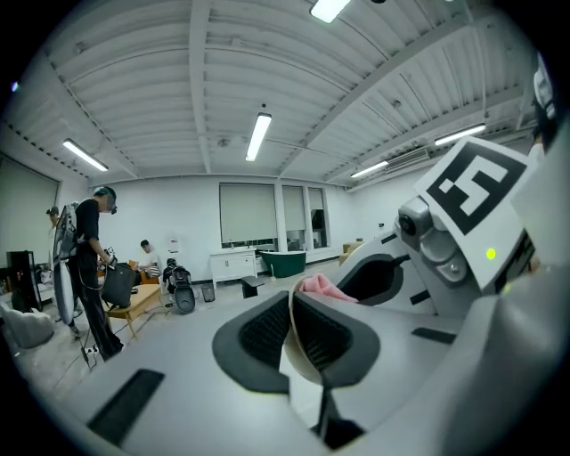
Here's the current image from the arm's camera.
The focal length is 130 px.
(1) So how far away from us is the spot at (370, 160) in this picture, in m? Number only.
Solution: 3.02
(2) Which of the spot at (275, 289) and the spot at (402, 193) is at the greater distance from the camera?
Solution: spot at (402, 193)
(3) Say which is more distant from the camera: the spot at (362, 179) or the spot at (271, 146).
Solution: spot at (362, 179)
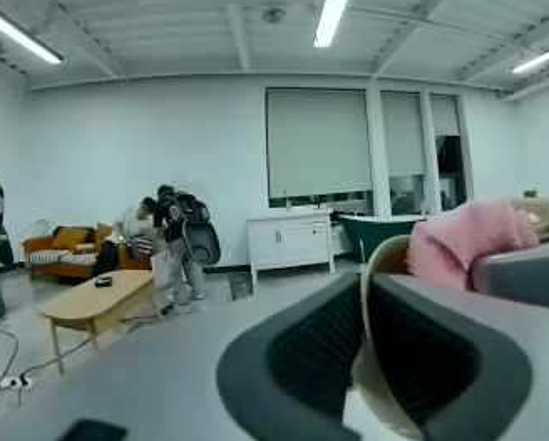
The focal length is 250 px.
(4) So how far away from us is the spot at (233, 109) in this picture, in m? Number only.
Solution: 3.47
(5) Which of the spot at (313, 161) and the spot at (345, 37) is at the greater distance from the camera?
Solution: spot at (313, 161)
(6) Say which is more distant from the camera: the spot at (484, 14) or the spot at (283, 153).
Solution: spot at (283, 153)
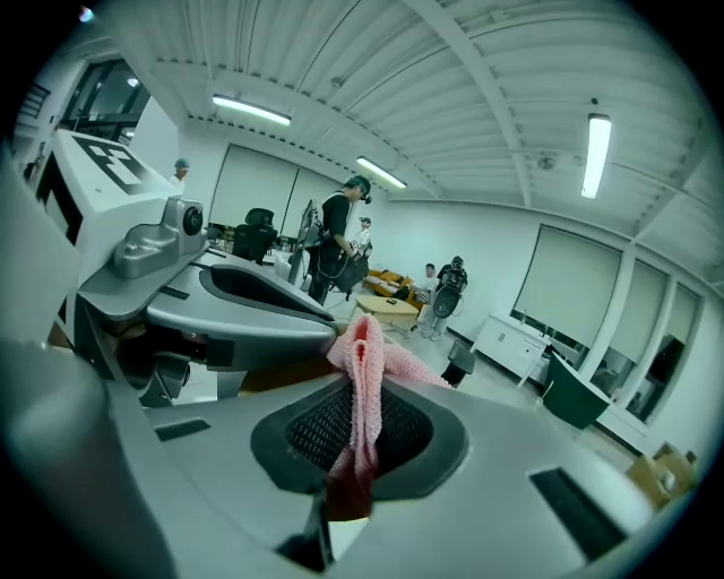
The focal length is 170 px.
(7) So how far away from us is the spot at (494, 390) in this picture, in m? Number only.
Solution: 1.67
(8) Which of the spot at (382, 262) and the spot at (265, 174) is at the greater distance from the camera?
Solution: spot at (382, 262)
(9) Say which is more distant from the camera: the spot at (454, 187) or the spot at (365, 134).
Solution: spot at (454, 187)
